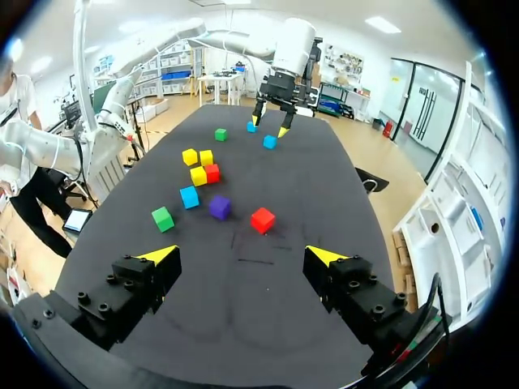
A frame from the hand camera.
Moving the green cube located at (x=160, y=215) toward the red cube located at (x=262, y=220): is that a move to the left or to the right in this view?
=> right
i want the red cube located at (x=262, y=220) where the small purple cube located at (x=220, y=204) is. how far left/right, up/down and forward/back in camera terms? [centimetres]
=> left: 7.3 centimetres; up: 2.6 centimetres; forward: 1.7 centimetres
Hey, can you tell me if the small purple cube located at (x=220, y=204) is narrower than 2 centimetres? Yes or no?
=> no
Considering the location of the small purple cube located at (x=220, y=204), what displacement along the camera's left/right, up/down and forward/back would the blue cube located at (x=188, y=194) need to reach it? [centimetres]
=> right: 6.7 centimetres; down: 1.8 centimetres; back: 1.3 centimetres
